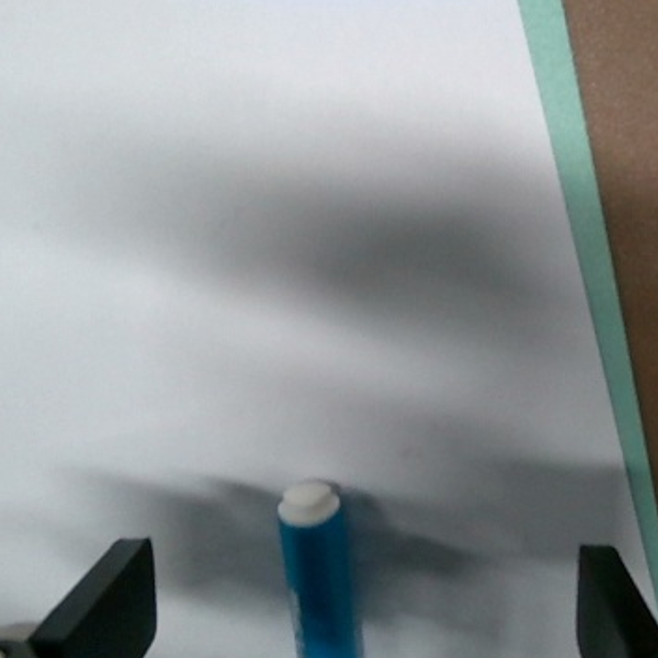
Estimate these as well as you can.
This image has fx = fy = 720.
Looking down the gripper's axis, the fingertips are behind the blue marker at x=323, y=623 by 14 mm.
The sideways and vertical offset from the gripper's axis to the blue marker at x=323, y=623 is 13 mm left and 23 mm down.
